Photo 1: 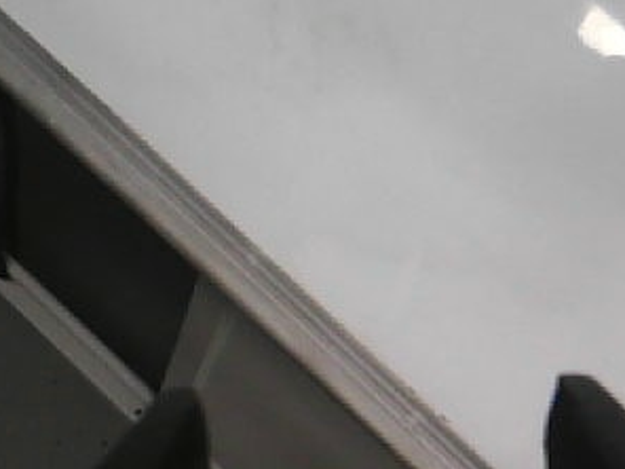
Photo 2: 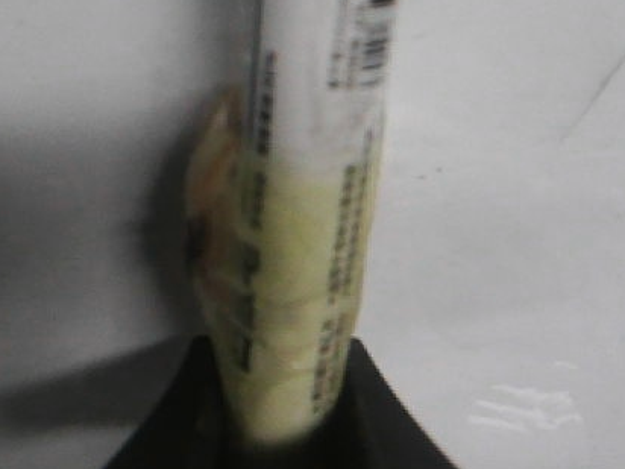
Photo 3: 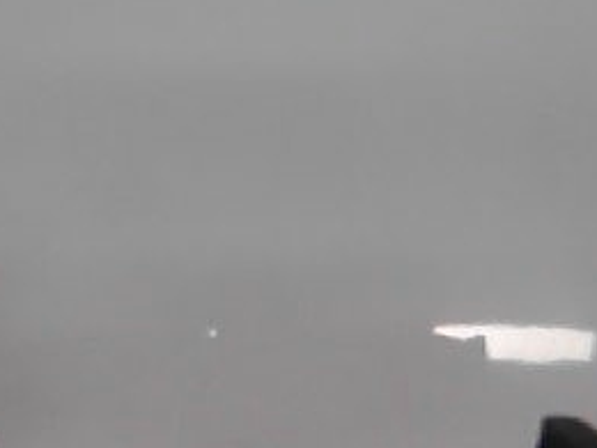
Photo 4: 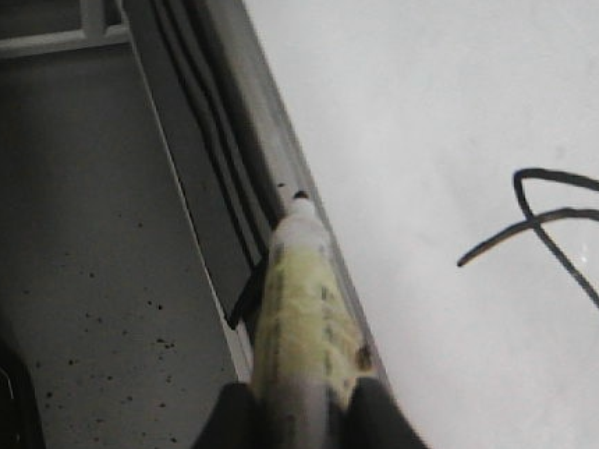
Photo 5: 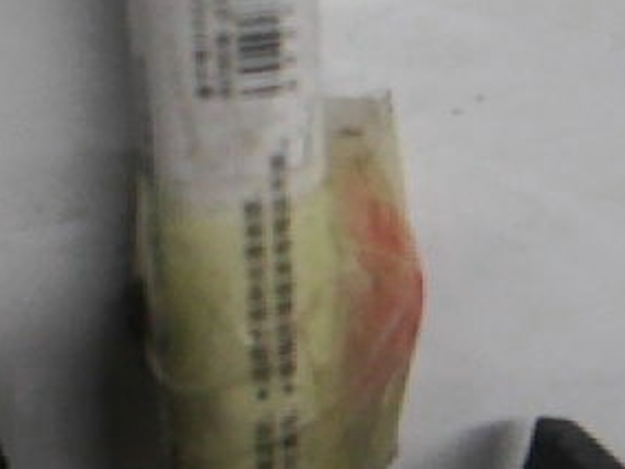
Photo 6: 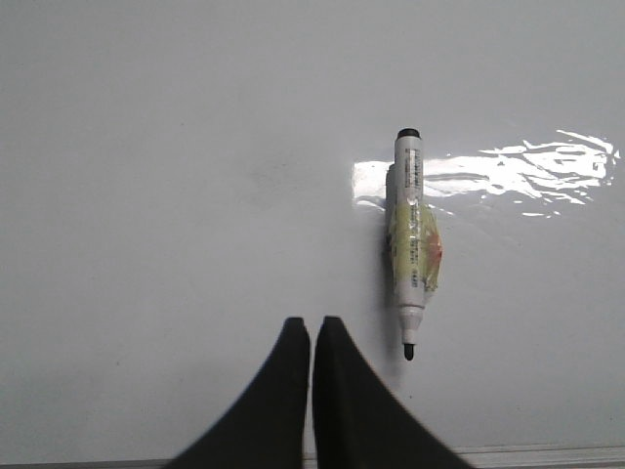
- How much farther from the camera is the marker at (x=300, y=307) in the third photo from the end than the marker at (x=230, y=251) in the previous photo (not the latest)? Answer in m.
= 0.043
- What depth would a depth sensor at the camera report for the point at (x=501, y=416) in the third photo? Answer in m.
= 0.304
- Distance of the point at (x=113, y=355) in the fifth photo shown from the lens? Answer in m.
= 0.122
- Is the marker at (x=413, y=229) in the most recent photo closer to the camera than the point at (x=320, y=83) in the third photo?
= Yes
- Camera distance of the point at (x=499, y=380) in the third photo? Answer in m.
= 0.304
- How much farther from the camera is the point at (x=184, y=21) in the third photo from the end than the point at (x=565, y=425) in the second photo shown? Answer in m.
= 0.372
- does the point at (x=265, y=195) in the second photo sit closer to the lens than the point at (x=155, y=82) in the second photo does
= Yes
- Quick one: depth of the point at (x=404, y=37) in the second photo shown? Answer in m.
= 0.102
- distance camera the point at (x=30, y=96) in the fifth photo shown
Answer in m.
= 0.110
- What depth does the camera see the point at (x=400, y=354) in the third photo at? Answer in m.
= 0.304
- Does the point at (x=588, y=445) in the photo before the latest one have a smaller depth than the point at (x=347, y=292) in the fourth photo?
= Yes
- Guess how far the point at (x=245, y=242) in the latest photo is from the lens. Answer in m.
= 0.283
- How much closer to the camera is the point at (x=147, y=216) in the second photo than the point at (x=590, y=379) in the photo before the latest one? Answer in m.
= 0.024
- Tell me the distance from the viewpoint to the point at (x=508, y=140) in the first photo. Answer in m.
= 0.302
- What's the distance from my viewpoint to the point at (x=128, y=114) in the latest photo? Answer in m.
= 0.318
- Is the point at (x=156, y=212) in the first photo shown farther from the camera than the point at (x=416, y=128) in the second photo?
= Yes
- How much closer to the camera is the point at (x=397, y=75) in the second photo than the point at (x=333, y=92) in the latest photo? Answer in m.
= 0.219
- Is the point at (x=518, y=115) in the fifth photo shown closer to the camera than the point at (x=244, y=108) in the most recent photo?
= Yes
